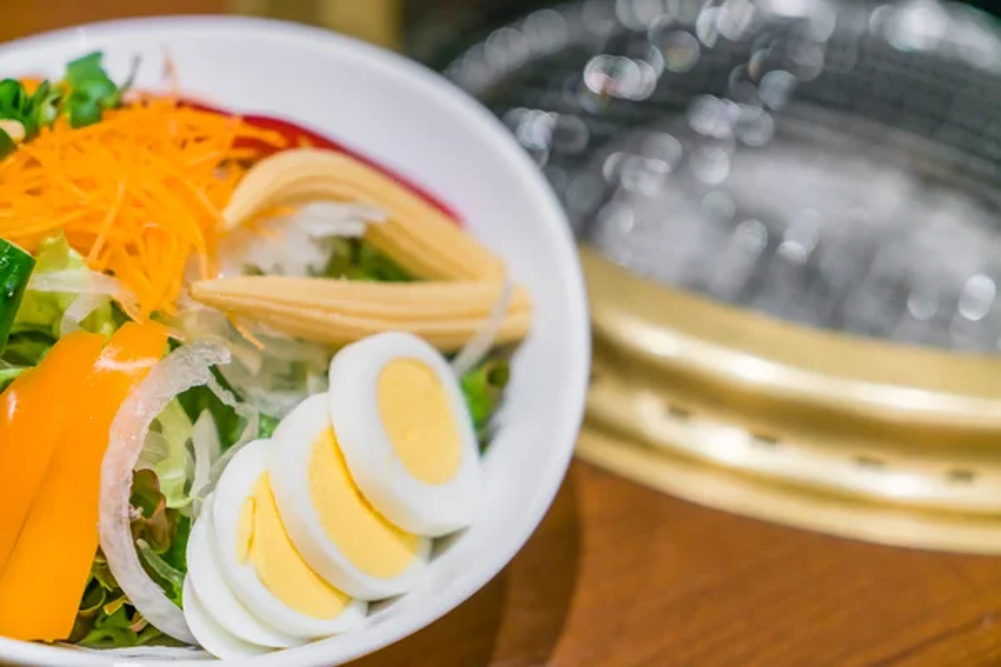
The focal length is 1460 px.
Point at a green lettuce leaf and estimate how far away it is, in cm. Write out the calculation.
Location: (59, 302)
Edge pixels: (42, 242), (59, 336)
Size in pixels = sqrt((59 - 42)^2 + (336 - 242)^2) = 96 px
Real size: about 2.2 cm
Depth = focal length * real size / size in pixels = 1460 * 2.2 / 96 = 33.5 cm
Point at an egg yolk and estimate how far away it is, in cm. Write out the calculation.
Location: (354, 516)
Edge pixels: (312, 451), (396, 576)
Size in pixels = sqrt((396 - 312)^2 + (576 - 451)^2) = 151 px
Real size: about 3.3 cm
Depth = focal length * real size / size in pixels = 1460 * 3.3 / 151 = 31.9 cm
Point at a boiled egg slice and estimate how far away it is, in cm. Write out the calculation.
Location: (337, 511)
Edge pixels: (281, 422), (392, 596)
Size in pixels = sqrt((392 - 281)^2 + (596 - 422)^2) = 206 px
Real size: about 4.6 cm
Depth = focal length * real size / size in pixels = 1460 * 4.6 / 206 = 32.6 cm
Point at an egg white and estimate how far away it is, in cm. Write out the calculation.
Location: (307, 514)
Edge pixels: (279, 424), (372, 599)
Size in pixels = sqrt((372 - 279)^2 + (599 - 424)^2) = 198 px
Real size: about 4.3 cm
Depth = focal length * real size / size in pixels = 1460 * 4.3 / 198 = 31.7 cm
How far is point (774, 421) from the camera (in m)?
0.395
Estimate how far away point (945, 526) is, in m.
0.390
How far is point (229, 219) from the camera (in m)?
0.343
